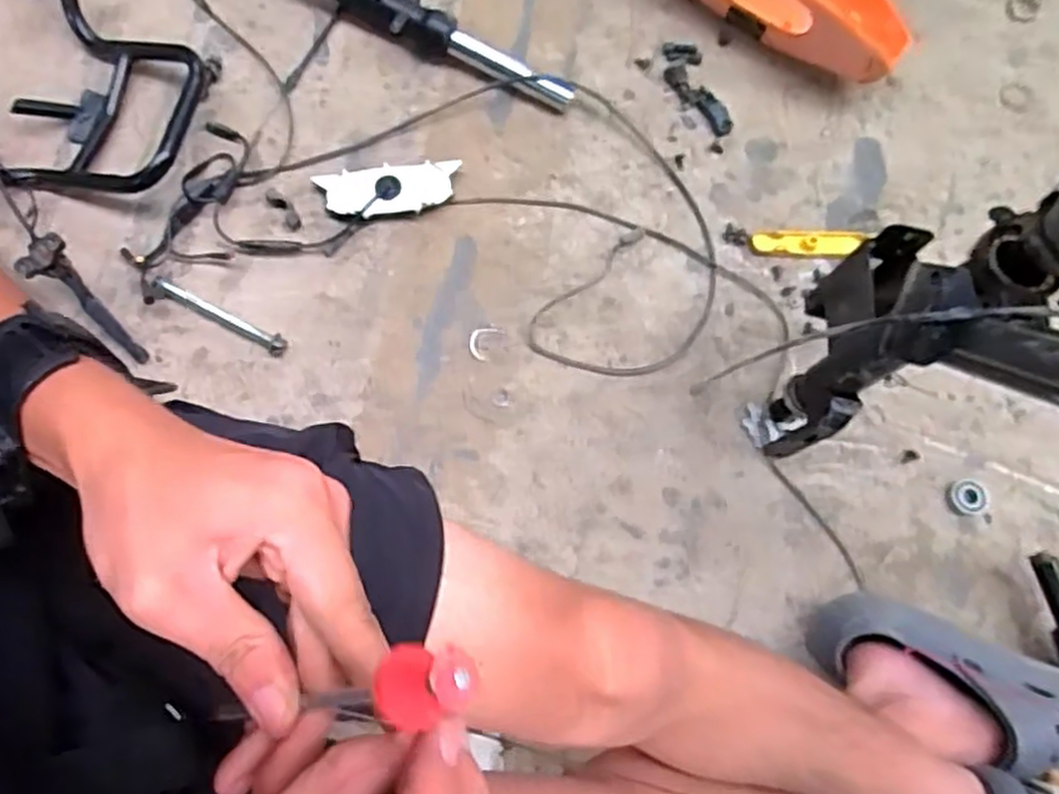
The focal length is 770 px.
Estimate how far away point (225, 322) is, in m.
0.755
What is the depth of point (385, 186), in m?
0.784
